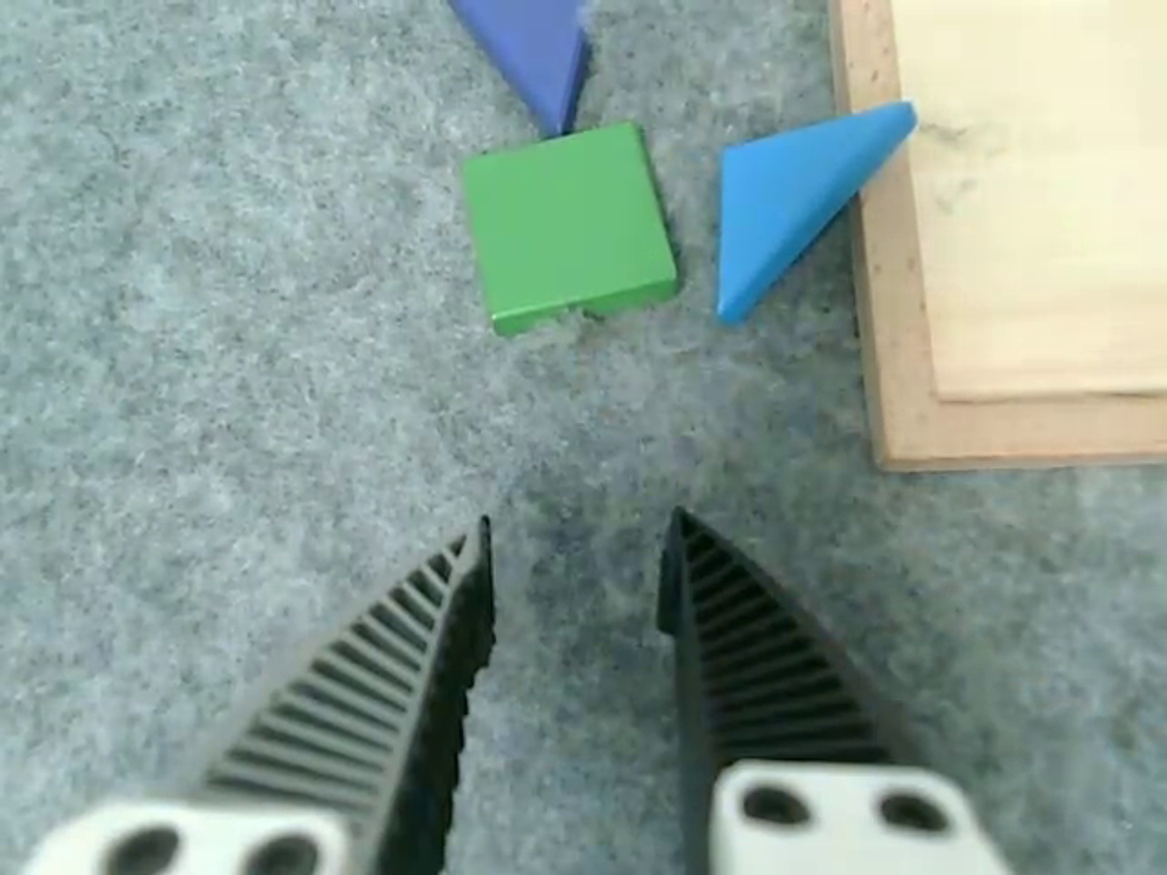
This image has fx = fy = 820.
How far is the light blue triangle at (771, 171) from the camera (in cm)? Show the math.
Actual span ≈ 2.2 cm
Edge pixels: (740, 144), (829, 222)
Apparent span = sqrt((829 - 740)^2 + (222 - 144)^2) = 118 px
Depth = focal length * actual span / apparent span = 820 * 2.2 / 118 = 15.3 cm
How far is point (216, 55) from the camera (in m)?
0.182
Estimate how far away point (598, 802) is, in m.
0.142
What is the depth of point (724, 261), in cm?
15.0
